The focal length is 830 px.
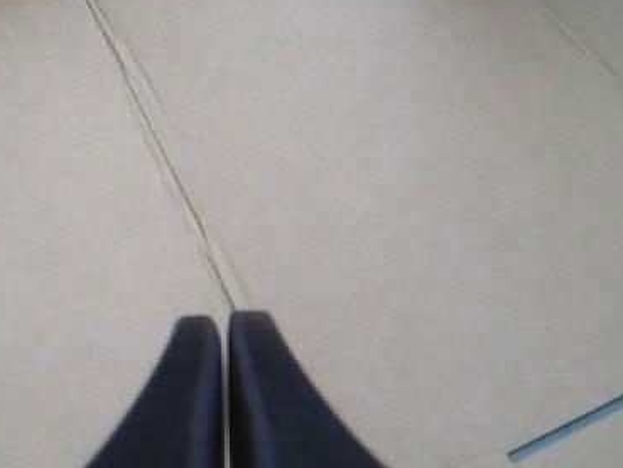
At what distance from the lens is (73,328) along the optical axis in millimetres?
297

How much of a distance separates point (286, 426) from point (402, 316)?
215mm

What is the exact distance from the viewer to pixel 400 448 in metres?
0.279

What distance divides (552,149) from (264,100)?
0.115 metres

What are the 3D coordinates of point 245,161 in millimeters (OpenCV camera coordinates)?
(-26, -29, 336)

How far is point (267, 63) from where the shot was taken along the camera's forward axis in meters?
0.361

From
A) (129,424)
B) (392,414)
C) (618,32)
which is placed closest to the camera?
(129,424)

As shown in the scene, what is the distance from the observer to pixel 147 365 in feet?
0.956

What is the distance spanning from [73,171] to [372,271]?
127 mm

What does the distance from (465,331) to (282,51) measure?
5.75 inches

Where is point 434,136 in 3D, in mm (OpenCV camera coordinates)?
(49, -39, 337)

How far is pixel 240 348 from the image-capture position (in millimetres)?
104

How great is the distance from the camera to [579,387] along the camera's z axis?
28.6cm

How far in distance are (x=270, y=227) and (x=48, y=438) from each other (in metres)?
0.109

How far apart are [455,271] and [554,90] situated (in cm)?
9.2

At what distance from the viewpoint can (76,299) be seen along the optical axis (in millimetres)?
303

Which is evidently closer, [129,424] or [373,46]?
[129,424]

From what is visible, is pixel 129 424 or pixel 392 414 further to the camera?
pixel 392 414

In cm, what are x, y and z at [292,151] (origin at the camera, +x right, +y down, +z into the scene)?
(-0.7, -3.3, 33.7)

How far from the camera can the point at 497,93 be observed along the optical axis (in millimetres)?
346

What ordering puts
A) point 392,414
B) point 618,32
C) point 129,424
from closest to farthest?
point 129,424 < point 392,414 < point 618,32

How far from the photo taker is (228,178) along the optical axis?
0.332m

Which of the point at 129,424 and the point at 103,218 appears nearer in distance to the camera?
the point at 129,424
